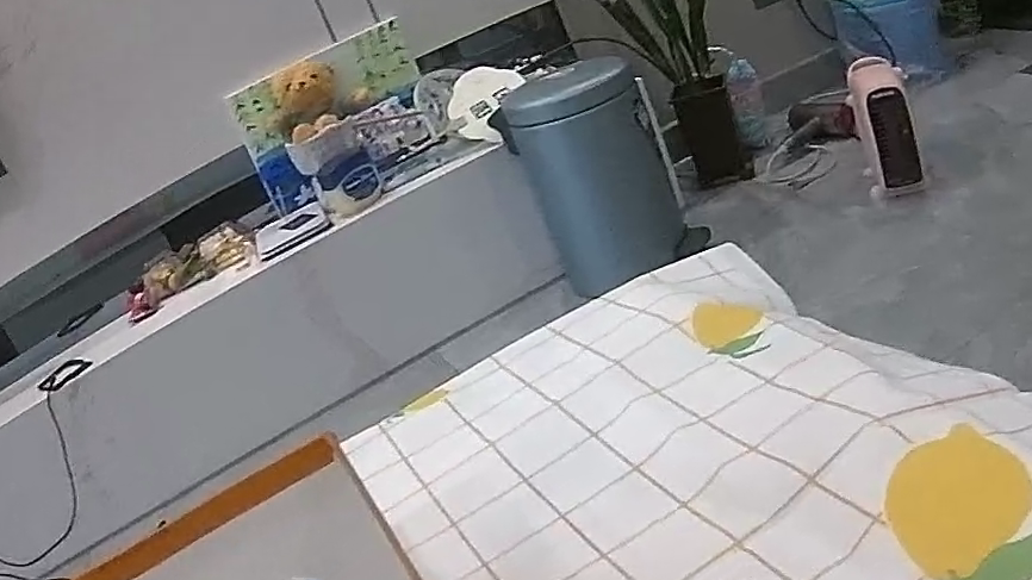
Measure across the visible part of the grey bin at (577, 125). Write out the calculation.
True size: about 23.3 cm
Opposite edges: (538, 200), (657, 144)
Size in the image = sqrt((657 - 538)^2 + (200 - 144)^2) = 132 px
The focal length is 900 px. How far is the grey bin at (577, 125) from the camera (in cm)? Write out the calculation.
Depth = focal length * true size / size in the image = 900 * 23.3 / 132 = 158.9 cm
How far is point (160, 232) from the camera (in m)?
1.687
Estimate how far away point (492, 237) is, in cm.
167.1
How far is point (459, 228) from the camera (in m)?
1.638
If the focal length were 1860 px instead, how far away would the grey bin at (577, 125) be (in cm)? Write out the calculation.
Depth = focal length * true size / size in the image = 1860 * 23.3 / 132 = 328.3 cm
